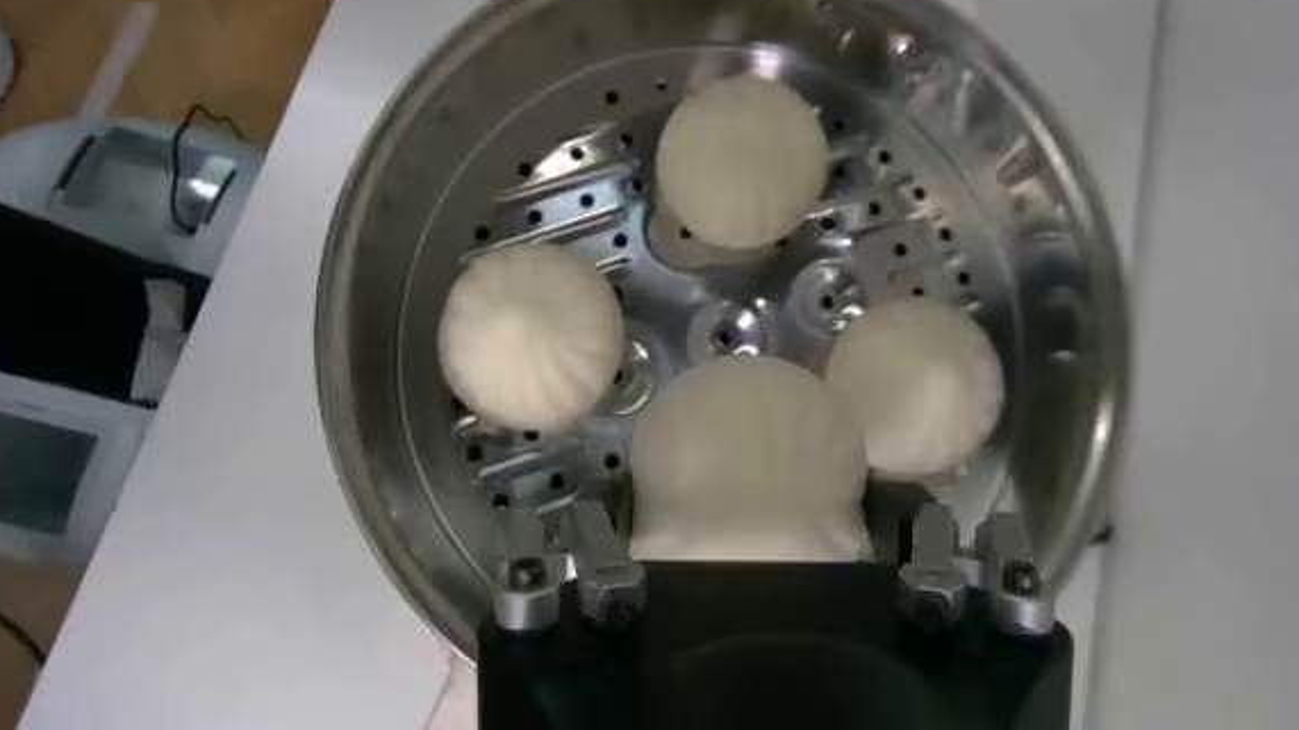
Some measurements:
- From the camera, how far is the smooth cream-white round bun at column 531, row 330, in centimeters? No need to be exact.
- The camera is 29 cm from the smooth cream-white round bun at column 531, row 330.
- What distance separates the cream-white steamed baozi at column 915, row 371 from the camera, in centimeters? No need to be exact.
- I'd estimate 29 cm.
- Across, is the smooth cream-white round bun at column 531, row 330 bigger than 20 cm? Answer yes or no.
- no
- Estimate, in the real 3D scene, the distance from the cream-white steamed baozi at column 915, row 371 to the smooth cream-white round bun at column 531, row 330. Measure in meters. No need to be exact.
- They're about 0.15 m apart.
